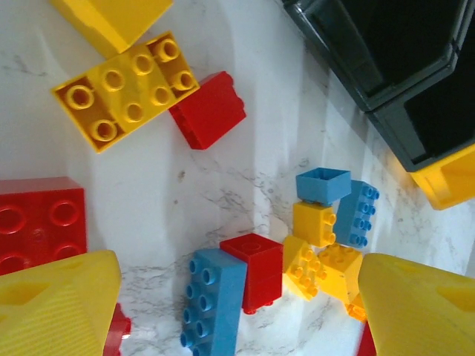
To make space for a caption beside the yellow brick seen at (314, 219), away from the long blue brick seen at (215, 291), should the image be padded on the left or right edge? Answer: right
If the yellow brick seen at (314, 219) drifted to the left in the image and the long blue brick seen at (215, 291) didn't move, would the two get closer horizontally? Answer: yes
